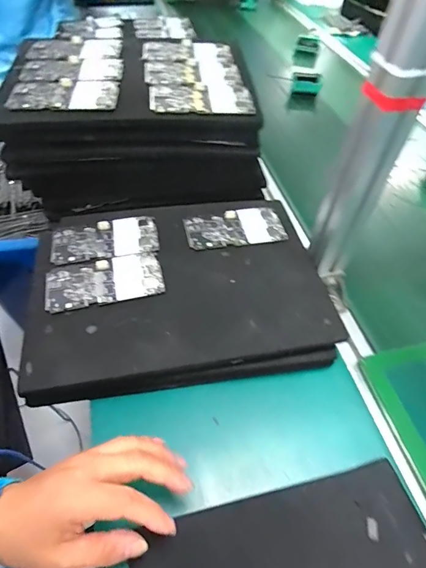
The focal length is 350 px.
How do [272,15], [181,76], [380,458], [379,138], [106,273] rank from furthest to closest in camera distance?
[272,15], [181,76], [106,273], [380,458], [379,138]

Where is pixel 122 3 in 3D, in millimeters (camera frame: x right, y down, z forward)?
(-294, -914, 1149)

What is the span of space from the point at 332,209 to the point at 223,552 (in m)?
0.347

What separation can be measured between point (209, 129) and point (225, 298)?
0.231 meters

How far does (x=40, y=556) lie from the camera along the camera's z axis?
0.237 meters

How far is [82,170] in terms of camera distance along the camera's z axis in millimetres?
489

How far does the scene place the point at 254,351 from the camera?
37.5 cm

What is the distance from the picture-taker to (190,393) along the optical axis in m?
0.407

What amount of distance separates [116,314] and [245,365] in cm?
15.3

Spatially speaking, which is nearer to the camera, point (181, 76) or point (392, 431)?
point (392, 431)

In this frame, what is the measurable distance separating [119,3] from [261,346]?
1.281 m

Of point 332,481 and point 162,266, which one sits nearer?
point 332,481

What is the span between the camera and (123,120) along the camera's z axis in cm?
43.0

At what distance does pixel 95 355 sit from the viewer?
366mm

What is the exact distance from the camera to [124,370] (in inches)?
13.87

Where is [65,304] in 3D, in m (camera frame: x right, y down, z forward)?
(-0.166, 0.023, 0.396)

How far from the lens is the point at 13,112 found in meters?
0.428

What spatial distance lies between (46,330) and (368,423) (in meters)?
0.360

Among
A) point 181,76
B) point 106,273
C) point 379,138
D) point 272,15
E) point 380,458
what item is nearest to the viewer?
point 379,138

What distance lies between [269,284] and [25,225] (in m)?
0.557

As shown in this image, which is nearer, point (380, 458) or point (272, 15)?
point (380, 458)

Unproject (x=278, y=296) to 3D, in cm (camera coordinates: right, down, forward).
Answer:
(7.8, 1.5, 42.0)

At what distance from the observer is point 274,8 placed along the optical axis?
1577 millimetres
